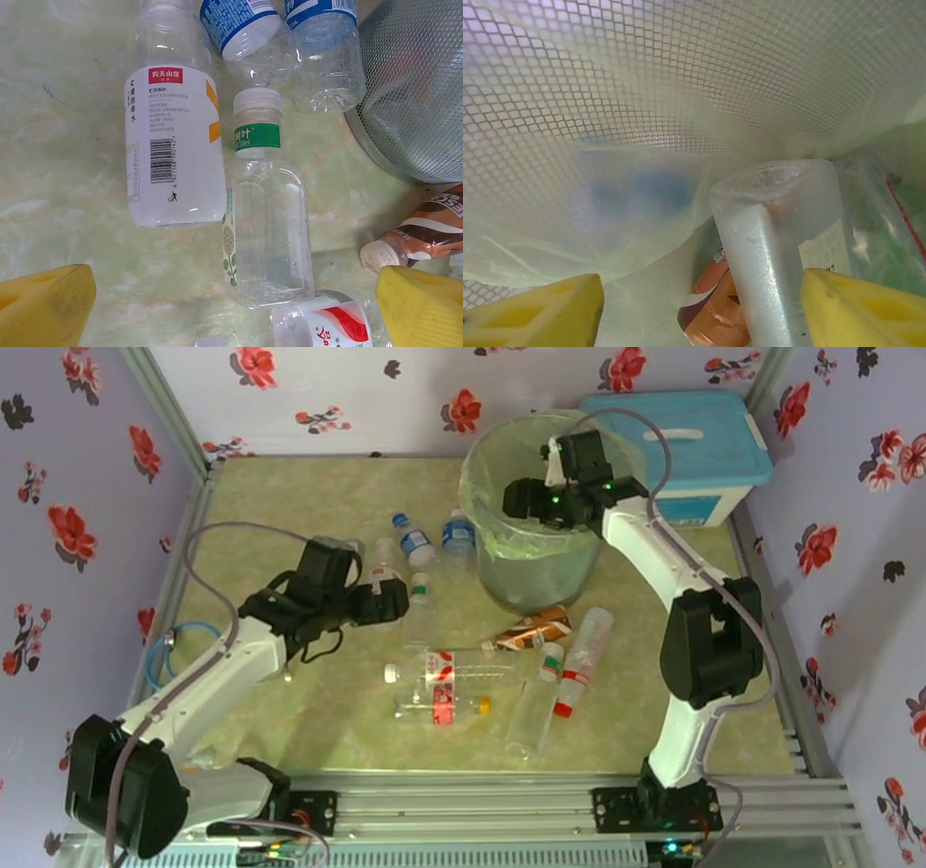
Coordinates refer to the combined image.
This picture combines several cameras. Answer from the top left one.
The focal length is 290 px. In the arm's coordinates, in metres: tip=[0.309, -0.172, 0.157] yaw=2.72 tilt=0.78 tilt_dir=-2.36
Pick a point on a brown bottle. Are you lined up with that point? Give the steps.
Brown bottle: at (423, 235)
Spot straight below the gripper: (175, 244)
Offset right in the picture ≈ 0.222 m
Offset up in the picture ≈ 0.010 m
Picture right, in the arm's axes = (cos(yaw), sin(yaw)) = (cos(2.72), sin(2.72)) = (-0.912, 0.409)
Picture up, in the arm's axes = (-sin(yaw), cos(yaw)) = (-0.409, -0.912)
Move = offset right · picture right + offset up · picture up = 0.222 · (-0.912, 0.409) + 0.010 · (-0.409, -0.912) = (-0.207, 0.082) m
Goal = tip + move = (0.309, -0.172) + (-0.207, 0.082) = (0.102, -0.090) m
Length of the move = √((-0.207)² + 0.082²) = 0.223 m
Lined up (within 0.02 m)? 0.223 ≥ 0.02, so no
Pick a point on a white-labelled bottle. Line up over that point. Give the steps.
White-labelled bottle: at (174, 145)
Spot straight below the gripper: (175, 244)
Offset right in the picture ≈ -0.014 m
Offset up in the picture ≈ 0.062 m
Picture right, in the arm's axes = (cos(yaw), sin(yaw)) = (cos(2.72), sin(2.72)) = (-0.912, 0.409)
Picture up, in the arm's axes = (-sin(yaw), cos(yaw)) = (-0.409, -0.912)
Move = offset right · picture right + offset up · picture up = -0.014 · (-0.912, 0.409) + 0.062 · (-0.409, -0.912) = (-0.013, -0.062) m
Goal = tip + move = (0.309, -0.172) + (-0.013, -0.062) = (0.296, -0.234) m
Length of the move = √((-0.013)² + (-0.062)²) = 0.063 m
Lined up before the move (within 0.02 m)? 0.063 ≥ 0.02, so no
